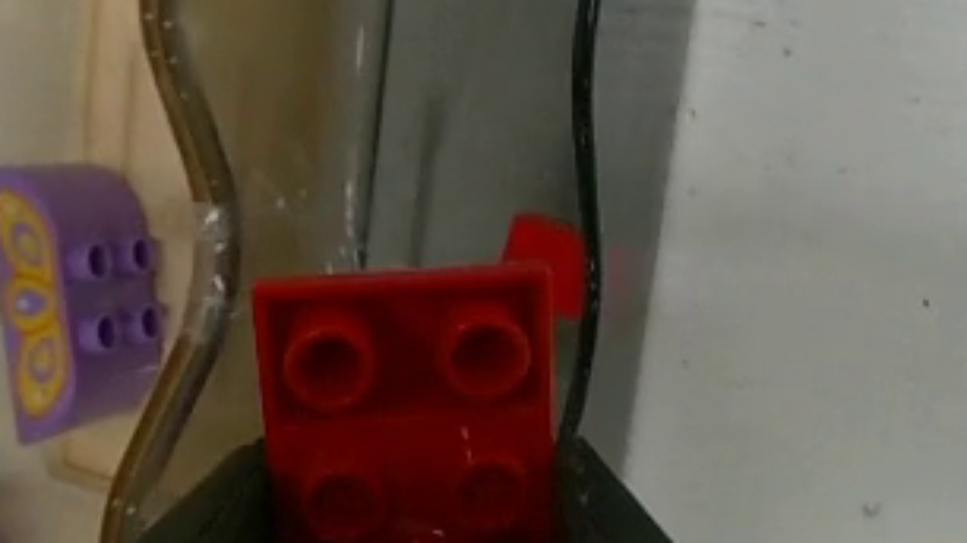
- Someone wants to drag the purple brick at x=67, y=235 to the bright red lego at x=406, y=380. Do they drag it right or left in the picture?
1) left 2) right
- 2)
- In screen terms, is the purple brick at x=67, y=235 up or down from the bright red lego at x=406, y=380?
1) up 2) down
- 1)
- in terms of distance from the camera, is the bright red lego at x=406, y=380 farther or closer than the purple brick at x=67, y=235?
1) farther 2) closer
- 2)
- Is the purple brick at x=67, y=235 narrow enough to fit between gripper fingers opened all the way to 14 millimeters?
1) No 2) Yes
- 1)
